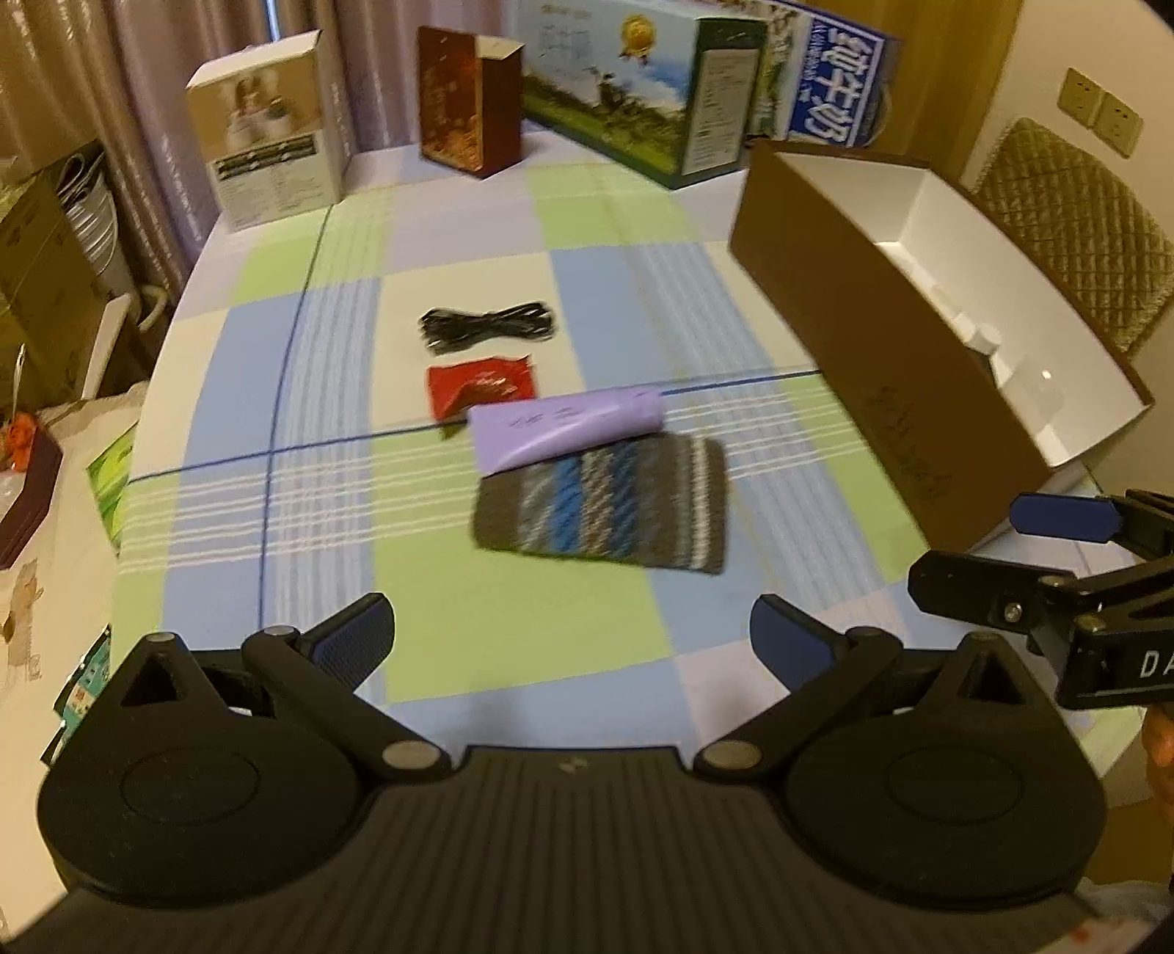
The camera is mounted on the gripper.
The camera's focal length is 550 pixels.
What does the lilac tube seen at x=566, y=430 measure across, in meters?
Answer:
The breadth of the lilac tube seen at x=566, y=430 is about 0.033 meters.
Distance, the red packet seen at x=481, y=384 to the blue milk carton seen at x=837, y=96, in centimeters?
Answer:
distance from the red packet seen at x=481, y=384 to the blue milk carton seen at x=837, y=96 is roughly 54.2 centimeters
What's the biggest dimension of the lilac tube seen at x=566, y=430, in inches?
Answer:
At its longest, the lilac tube seen at x=566, y=430 measures roughly 4.3 inches.
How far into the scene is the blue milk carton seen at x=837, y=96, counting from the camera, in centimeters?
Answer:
The distance between the lens and the blue milk carton seen at x=837, y=96 is 47.1 centimeters.
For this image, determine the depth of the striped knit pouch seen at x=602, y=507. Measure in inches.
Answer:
Seen from the camera, the striped knit pouch seen at x=602, y=507 lies at a depth of 11.5 inches.
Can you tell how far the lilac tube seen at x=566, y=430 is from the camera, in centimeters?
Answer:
The lilac tube seen at x=566, y=430 is at a depth of 30.2 centimeters.
